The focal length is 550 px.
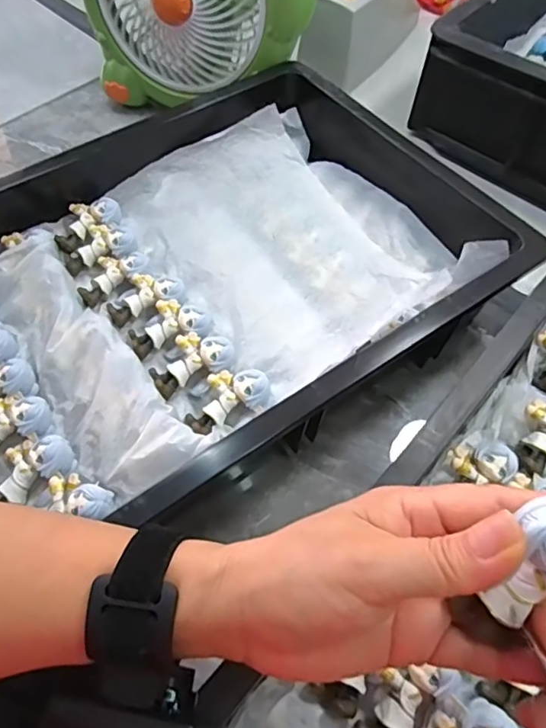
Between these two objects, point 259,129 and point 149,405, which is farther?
point 259,129

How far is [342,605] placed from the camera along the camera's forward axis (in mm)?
202

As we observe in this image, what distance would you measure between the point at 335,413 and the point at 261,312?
3.85 inches

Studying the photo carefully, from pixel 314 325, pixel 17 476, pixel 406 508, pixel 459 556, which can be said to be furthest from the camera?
pixel 314 325

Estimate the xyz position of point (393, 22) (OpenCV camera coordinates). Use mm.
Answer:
(155, -442, 700)

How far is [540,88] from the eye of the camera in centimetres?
49.5

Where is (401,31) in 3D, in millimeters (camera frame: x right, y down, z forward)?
(169, -443, 722)

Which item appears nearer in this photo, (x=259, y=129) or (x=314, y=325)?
(x=314, y=325)

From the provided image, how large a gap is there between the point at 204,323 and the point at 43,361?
12.3 cm

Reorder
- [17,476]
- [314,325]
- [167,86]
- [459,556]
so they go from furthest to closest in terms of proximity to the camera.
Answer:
[167,86], [314,325], [17,476], [459,556]

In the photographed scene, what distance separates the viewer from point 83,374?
392 millimetres

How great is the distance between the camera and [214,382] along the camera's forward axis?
38.7 cm

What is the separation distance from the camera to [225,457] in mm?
321

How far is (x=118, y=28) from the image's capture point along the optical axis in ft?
1.790

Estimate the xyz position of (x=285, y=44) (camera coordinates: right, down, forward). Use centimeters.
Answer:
(1.1, -30.6, 51.0)

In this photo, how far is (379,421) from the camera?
0.442 m

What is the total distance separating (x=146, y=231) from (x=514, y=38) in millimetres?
518

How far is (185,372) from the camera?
15.45 inches

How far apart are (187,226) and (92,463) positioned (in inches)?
8.87

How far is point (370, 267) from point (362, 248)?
0.077 feet

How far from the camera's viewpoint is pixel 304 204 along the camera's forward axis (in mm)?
507

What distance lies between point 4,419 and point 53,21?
0.759 metres

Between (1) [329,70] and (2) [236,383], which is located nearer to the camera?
(2) [236,383]
